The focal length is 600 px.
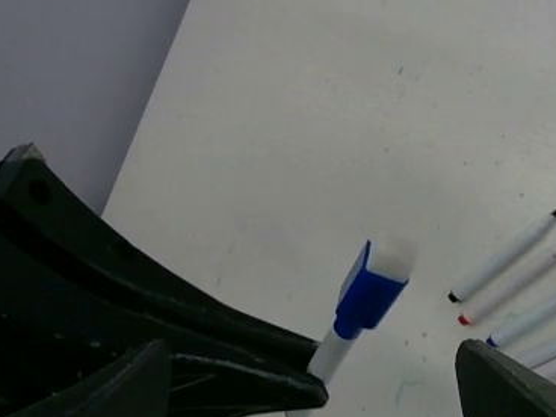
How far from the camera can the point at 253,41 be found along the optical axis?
616 millimetres

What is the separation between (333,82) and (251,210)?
13.7cm

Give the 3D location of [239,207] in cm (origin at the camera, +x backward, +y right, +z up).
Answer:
(-56.9, -3.6, 0.0)

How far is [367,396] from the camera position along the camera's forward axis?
412 mm

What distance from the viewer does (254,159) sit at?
56.9cm

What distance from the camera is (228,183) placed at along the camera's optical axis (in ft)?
1.94

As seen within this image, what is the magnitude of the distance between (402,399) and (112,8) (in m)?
0.57

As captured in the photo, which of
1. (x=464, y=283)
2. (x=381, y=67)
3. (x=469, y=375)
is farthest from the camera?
(x=381, y=67)

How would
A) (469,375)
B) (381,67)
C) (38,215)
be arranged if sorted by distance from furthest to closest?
(381,67) > (38,215) > (469,375)

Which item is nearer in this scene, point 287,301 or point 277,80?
point 287,301

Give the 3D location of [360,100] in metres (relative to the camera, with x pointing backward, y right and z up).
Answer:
(-0.487, 0.067, 0.087)

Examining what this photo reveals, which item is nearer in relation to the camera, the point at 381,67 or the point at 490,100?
the point at 490,100

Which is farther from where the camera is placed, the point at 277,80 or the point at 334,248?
the point at 277,80

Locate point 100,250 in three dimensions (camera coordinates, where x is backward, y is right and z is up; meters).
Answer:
(-0.191, -0.056, -0.013)

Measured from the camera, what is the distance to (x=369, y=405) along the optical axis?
40.9 cm

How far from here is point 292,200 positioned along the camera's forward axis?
51.7 centimetres

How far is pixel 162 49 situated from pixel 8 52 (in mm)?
180

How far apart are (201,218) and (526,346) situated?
35.9 cm

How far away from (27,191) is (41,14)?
574 mm

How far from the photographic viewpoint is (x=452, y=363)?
37.1 centimetres

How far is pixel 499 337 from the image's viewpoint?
1.141 ft

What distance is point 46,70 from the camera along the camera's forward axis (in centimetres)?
70.9

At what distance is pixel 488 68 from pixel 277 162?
0.21 m
